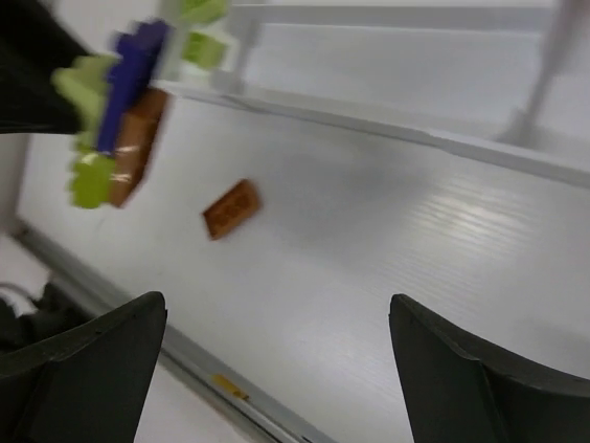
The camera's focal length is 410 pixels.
Prompt: how far is the lime green lego at pixel (x=204, y=51) from the purple lego at pixel (x=139, y=49) in real life
I need it in centimetres.
Response: roughly 26.1 centimeters

Prompt: Can I get the width of the lime green lego at pixel (x=204, y=51), in centimetres?
Response: That'd be about 4.1 centimeters.

Prompt: Pick the nearer of the brown-orange lego at pixel (x=239, y=203) and the purple lego at pixel (x=139, y=49).
Response: the purple lego

